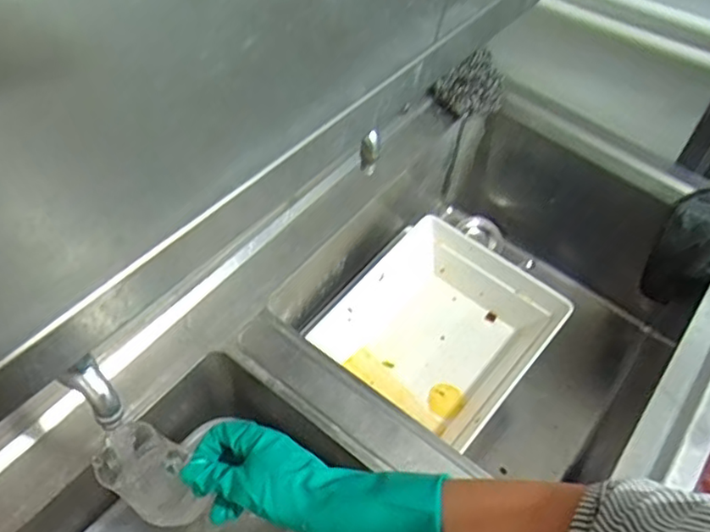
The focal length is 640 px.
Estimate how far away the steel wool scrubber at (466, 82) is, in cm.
101.1
